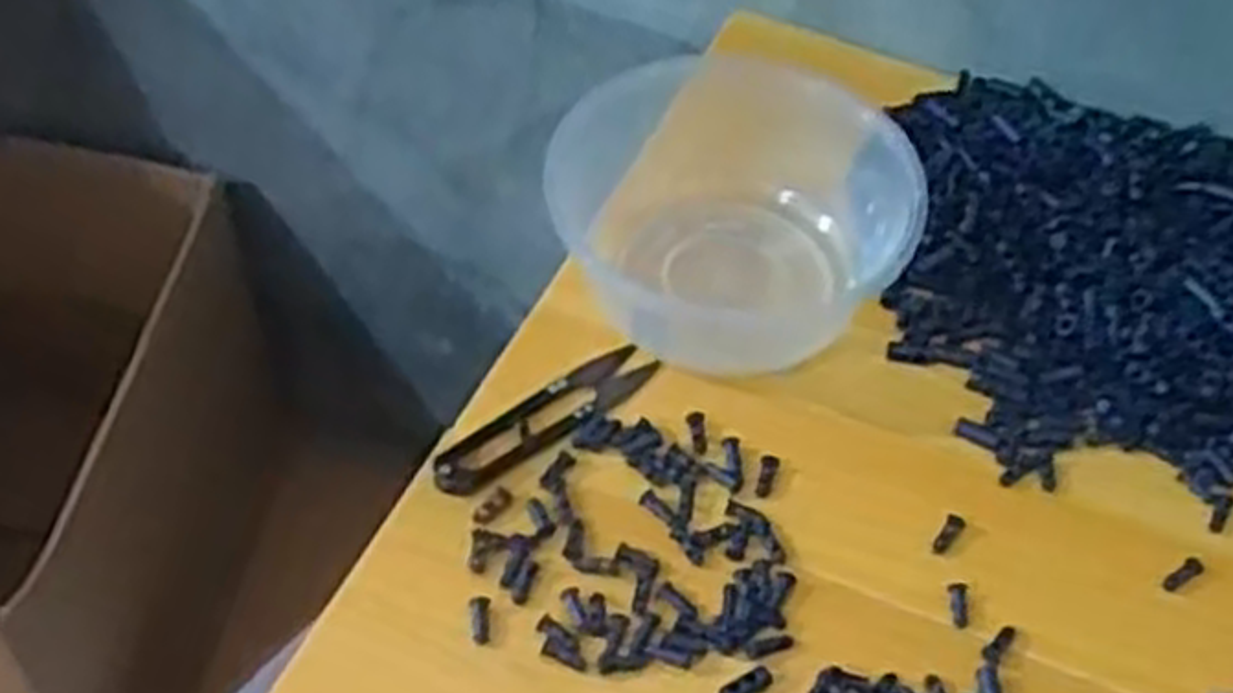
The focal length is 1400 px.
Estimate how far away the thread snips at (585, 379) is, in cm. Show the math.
Opposite edges: (442, 492), (658, 361)
Physical span ≈ 9.6 cm
Apparent span = √((658 − 442)² + (492 − 361)²) = 253 px
Distance from the camera = focal length × physical span ÷ apparent span = 1400 × 9.6 ÷ 253 = 53.1 cm
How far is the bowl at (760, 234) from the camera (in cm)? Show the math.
Opposite edges: (546, 205), (928, 205)
Physical span ≈ 15.4 cm
Apparent span = 928 − 546 = 382 px
Distance from the camera = focal length × physical span ÷ apparent span = 1400 × 15.4 ÷ 382 = 56.4 cm
